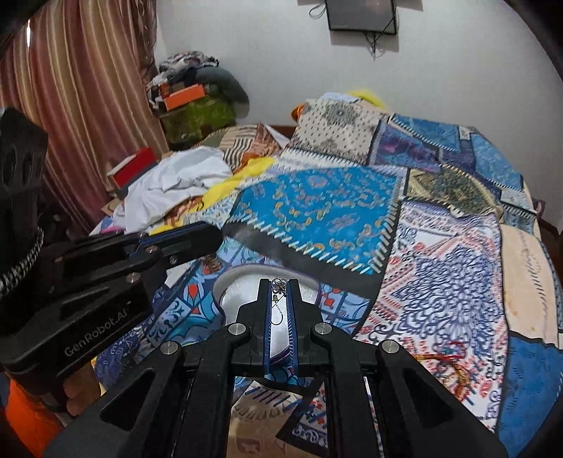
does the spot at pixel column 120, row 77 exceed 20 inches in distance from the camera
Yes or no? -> Yes.
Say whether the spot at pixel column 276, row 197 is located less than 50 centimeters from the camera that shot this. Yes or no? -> Yes.
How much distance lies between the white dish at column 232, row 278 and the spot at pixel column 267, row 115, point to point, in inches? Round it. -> Approximately 63 inches.
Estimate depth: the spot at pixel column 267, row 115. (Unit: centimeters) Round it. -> Approximately 151 centimeters.
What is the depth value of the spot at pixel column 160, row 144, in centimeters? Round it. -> Approximately 148 centimeters.
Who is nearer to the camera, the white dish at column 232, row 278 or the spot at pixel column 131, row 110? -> The white dish at column 232, row 278.
